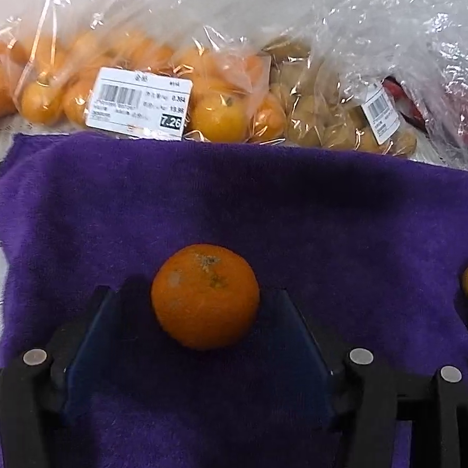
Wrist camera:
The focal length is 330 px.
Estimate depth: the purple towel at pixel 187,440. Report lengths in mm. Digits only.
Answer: 106
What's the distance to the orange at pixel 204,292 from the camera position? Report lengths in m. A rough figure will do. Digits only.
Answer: 0.11
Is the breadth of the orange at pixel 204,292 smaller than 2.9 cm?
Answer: nope
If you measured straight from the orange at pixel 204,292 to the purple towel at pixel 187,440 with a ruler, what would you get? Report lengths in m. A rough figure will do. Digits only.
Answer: 0.06
